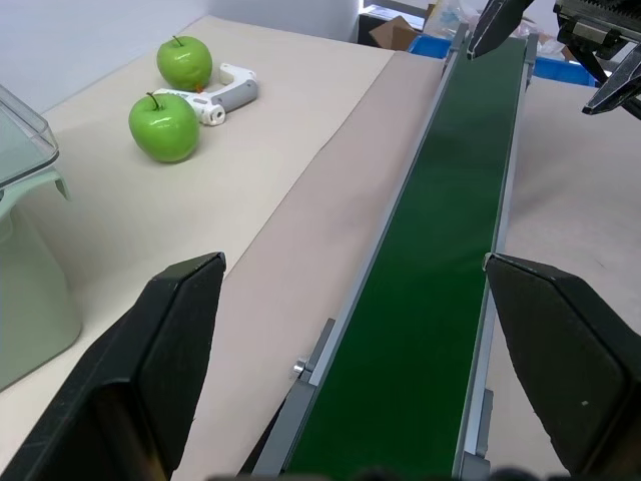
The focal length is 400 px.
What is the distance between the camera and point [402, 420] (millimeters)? 209 mm from the camera.
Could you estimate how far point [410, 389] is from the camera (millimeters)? Estimated at 219 mm.
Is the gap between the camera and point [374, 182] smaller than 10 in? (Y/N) N
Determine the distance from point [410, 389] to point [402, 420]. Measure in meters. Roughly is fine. Around 0.02 m.
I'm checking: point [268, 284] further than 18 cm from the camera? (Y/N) Y
